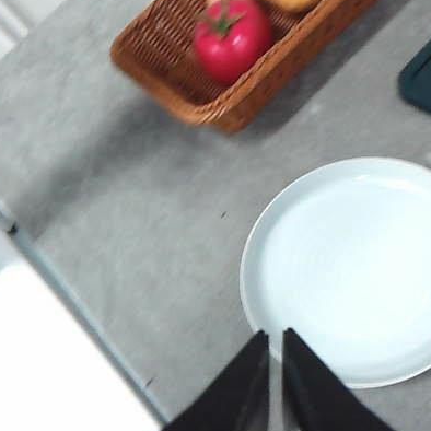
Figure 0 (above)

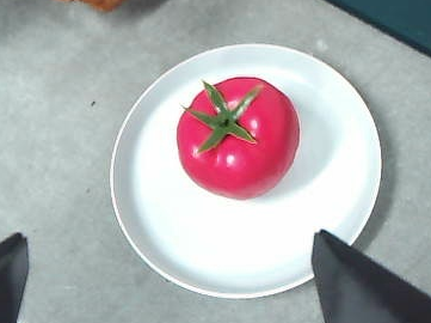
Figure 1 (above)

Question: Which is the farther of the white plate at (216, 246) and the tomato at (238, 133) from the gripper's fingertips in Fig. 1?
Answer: The white plate.

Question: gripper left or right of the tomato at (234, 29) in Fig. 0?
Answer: Right.

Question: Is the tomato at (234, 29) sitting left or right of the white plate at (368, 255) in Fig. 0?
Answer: Left.

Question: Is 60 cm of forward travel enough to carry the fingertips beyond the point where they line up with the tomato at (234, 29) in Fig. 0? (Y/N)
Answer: Y.

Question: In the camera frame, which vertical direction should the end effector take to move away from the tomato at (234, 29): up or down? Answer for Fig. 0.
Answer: Down.

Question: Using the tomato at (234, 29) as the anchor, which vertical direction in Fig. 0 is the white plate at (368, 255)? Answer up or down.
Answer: Down.

